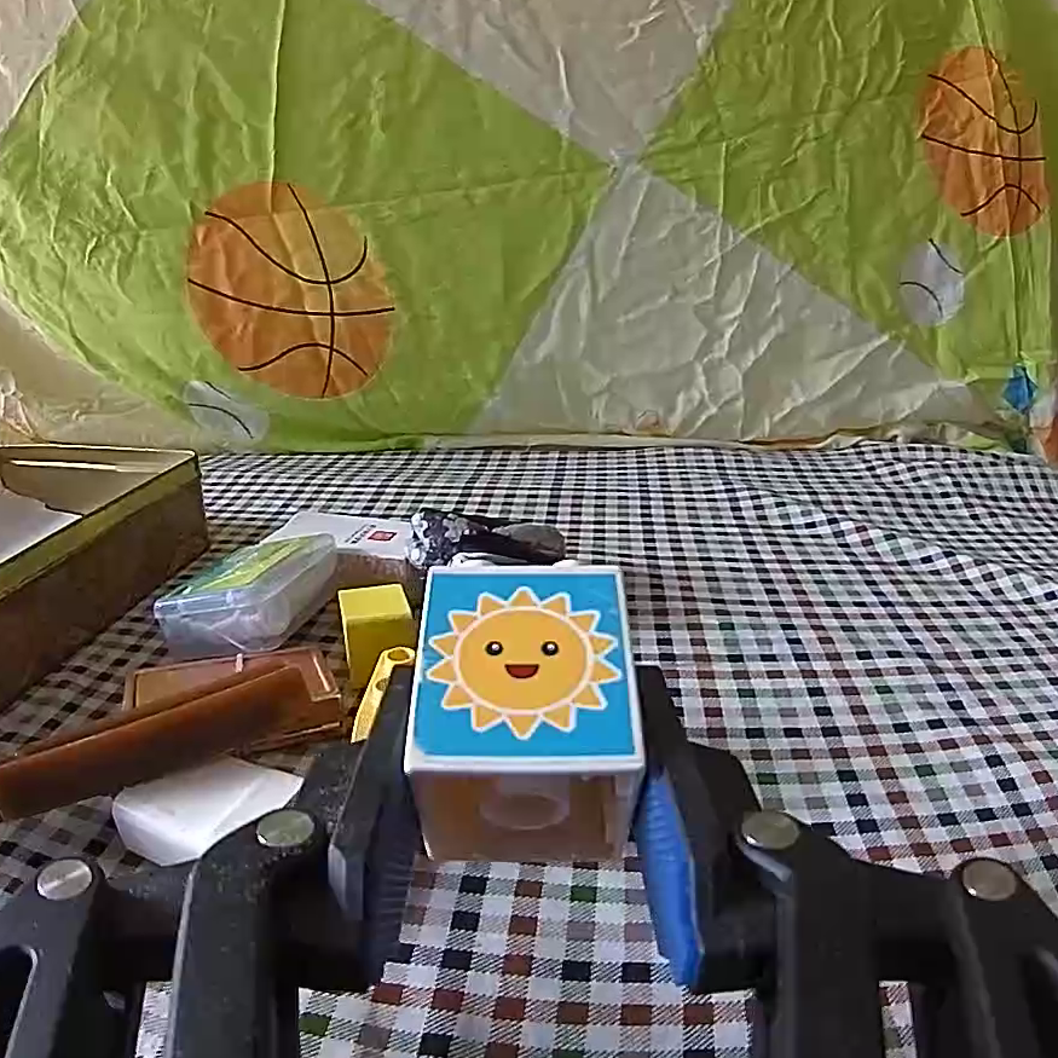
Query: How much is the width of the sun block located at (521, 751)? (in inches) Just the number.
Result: 1.2
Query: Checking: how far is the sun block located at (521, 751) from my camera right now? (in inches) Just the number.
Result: 3.6
